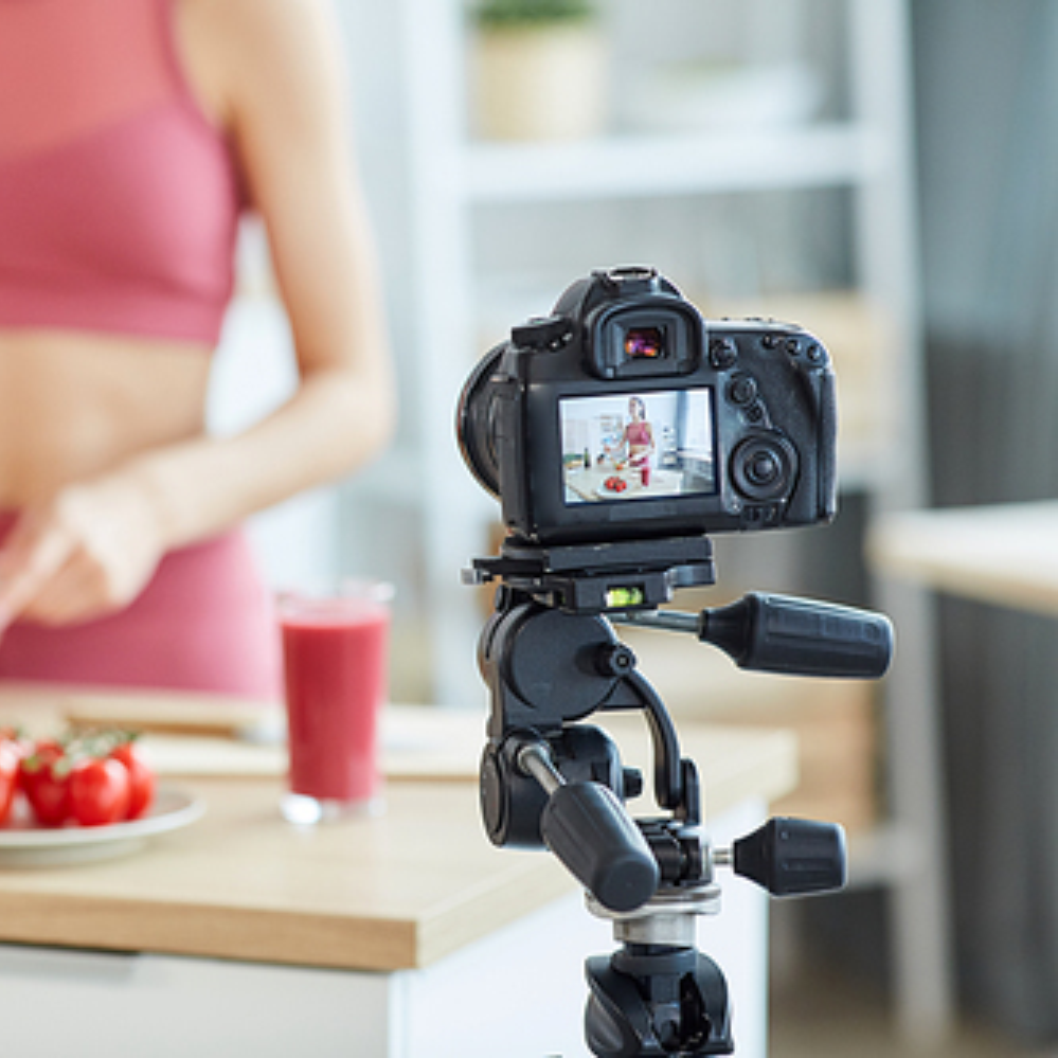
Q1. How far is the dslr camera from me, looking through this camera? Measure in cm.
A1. 134 cm

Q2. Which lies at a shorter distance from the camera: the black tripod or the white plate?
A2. The black tripod

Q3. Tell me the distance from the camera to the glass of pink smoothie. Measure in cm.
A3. 172 cm

